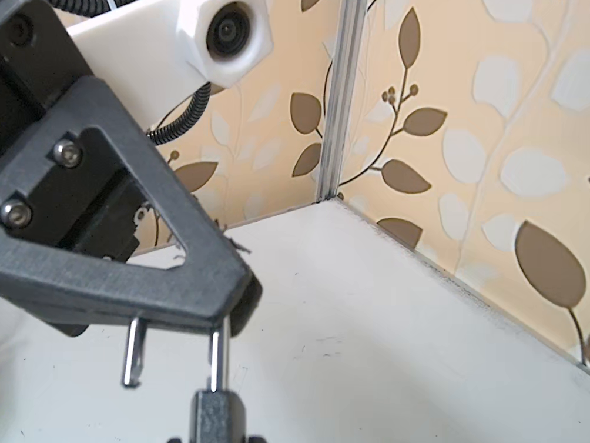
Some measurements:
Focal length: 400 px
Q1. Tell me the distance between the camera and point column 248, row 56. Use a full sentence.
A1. The camera is separated from point column 248, row 56 by 16.0 centimeters.

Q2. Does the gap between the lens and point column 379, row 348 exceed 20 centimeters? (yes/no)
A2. yes

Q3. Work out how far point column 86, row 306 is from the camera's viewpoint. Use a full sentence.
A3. The photo places point column 86, row 306 at a depth of 9.2 centimeters.

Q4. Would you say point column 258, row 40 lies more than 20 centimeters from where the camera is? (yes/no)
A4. no

